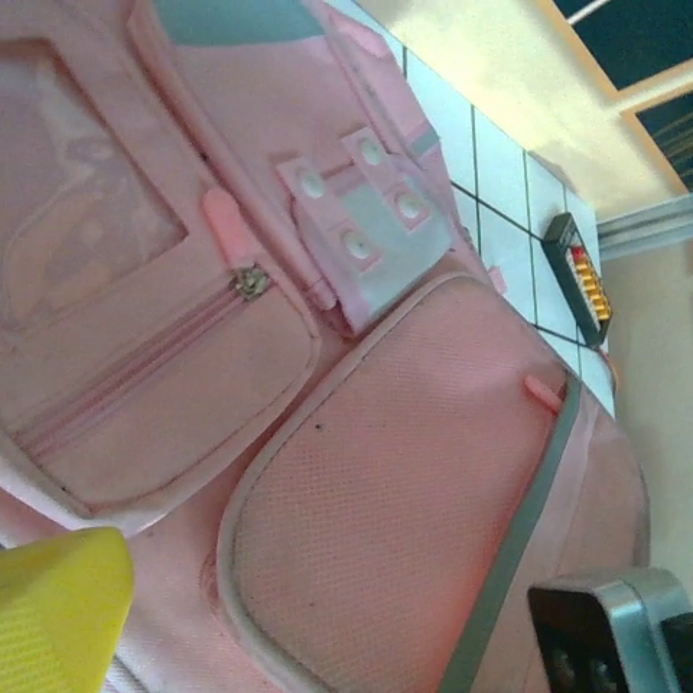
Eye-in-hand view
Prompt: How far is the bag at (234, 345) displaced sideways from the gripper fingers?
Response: 6.0 cm left

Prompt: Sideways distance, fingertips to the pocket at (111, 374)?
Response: 8.7 cm left

